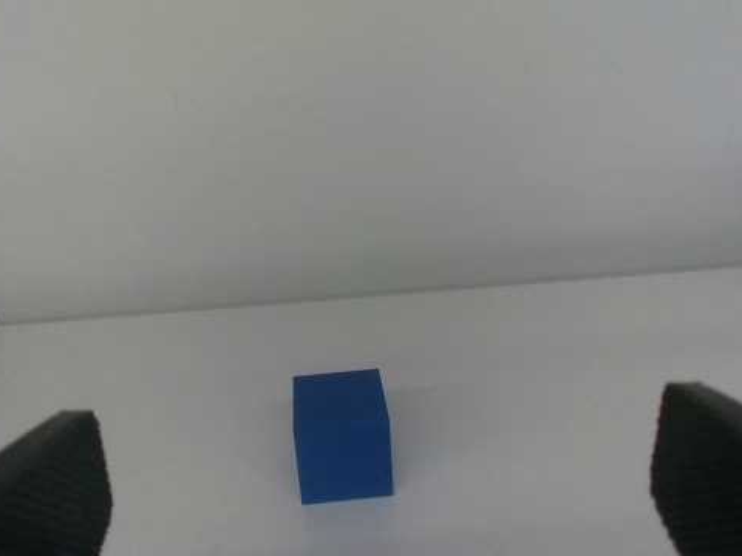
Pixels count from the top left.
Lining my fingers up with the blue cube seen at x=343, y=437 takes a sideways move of 7 millimetres left.
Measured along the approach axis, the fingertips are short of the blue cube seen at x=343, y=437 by 202 millimetres.
